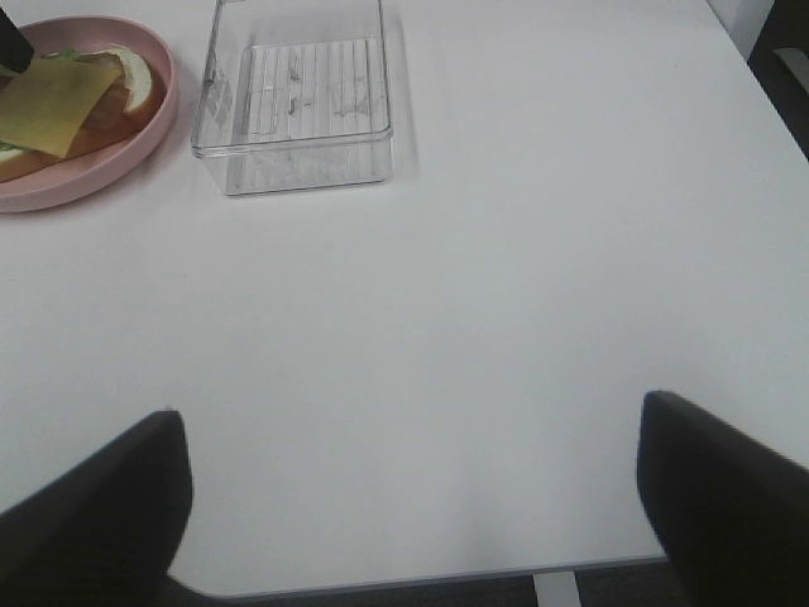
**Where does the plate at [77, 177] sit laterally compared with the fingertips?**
left: 21.4 cm

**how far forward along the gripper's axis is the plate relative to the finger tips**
33.1 cm

